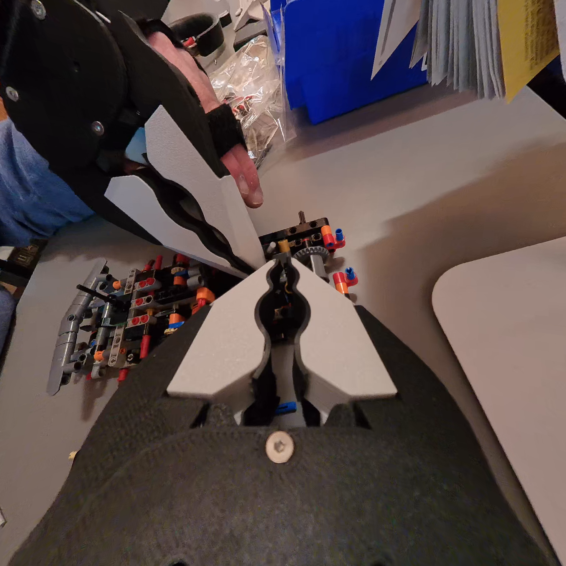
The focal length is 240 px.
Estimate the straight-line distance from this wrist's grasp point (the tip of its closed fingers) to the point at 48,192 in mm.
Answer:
313

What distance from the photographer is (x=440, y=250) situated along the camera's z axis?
17.0cm

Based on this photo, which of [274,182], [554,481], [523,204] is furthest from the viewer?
[274,182]

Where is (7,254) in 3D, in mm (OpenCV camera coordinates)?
(-860, -89, 741)

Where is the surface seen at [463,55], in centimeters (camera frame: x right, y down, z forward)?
(9.1, -11.4, 11.9)

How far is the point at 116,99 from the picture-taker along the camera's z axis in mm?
110

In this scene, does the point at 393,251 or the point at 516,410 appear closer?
the point at 516,410

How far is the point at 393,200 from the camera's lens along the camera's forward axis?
0.201m

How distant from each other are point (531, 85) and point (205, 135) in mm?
297

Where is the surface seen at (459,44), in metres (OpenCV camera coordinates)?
(0.084, -0.114, 0.113)

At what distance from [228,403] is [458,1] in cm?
17.4

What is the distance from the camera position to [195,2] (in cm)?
73.5

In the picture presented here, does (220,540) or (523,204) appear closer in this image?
(220,540)

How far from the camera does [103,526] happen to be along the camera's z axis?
0.039 metres

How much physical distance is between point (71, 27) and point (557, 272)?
0.274m

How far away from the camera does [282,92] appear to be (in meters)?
0.229

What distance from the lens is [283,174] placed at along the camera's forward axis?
25.6 cm

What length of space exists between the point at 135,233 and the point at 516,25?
0.221 metres

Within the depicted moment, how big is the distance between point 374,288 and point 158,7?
124.1 cm

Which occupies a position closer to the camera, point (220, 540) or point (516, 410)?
point (220, 540)

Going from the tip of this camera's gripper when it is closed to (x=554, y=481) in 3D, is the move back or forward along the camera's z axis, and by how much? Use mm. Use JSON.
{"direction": "back", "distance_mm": 46}

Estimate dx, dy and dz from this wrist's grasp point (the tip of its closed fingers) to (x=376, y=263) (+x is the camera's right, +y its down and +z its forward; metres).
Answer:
(0.070, 0.000, 0.028)

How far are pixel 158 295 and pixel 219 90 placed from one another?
0.294 m

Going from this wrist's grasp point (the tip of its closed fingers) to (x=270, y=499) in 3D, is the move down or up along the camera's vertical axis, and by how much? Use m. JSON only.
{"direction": "down", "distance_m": 0.054}

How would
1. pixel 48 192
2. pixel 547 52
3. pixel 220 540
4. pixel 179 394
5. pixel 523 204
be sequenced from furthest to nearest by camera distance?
pixel 48 192
pixel 523 204
pixel 547 52
pixel 179 394
pixel 220 540

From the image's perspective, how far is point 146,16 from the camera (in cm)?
73.9

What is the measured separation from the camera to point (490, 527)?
0.040m
